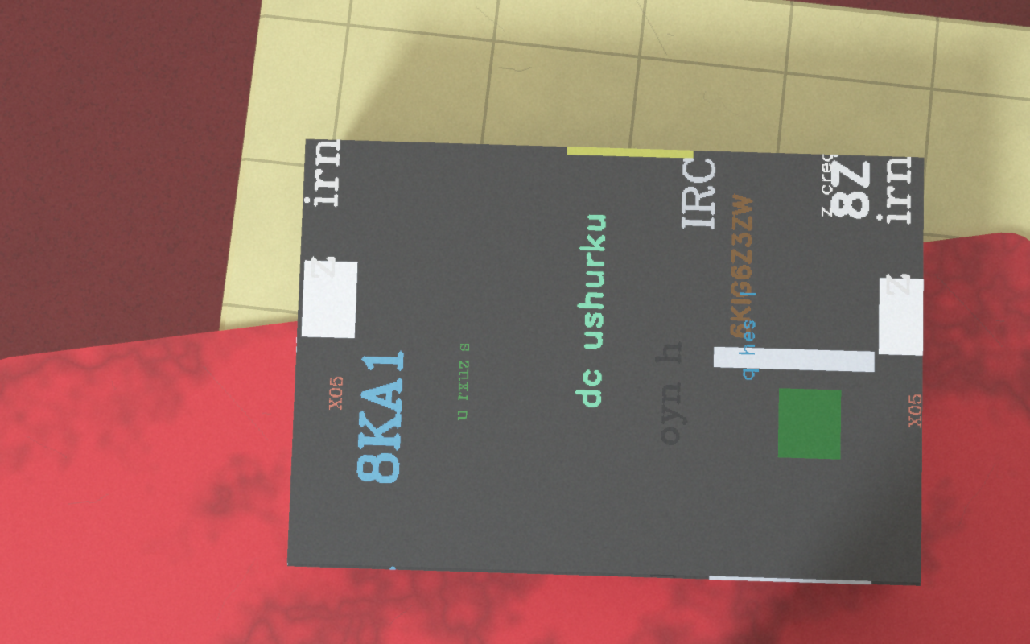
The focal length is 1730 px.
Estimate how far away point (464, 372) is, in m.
0.508
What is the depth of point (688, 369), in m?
0.508
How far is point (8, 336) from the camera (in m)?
1.245
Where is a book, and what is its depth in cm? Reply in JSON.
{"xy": [609, 362], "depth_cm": 50.8}
